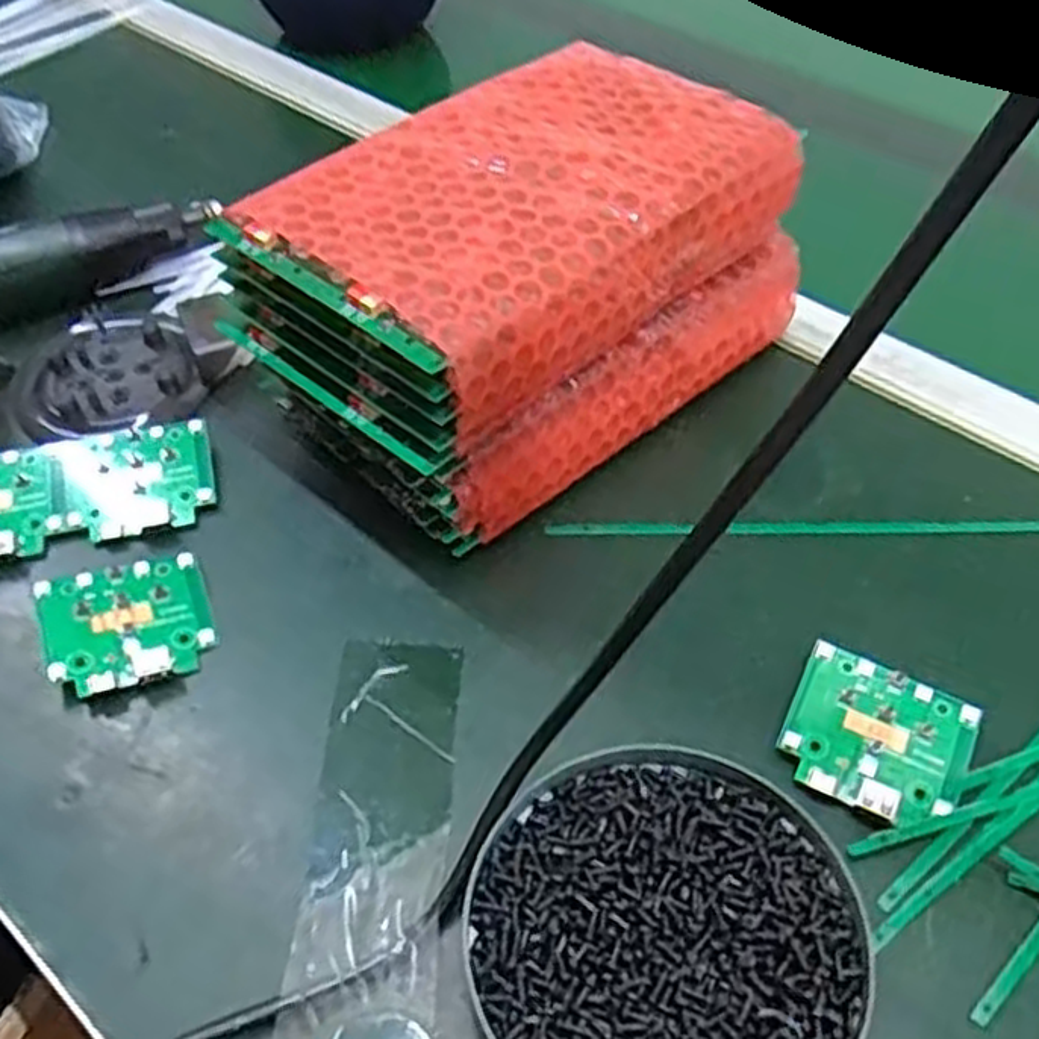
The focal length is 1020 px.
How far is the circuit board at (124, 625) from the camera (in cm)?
37.4
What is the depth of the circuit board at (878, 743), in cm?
34.5
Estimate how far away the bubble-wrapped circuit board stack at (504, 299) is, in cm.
42.9
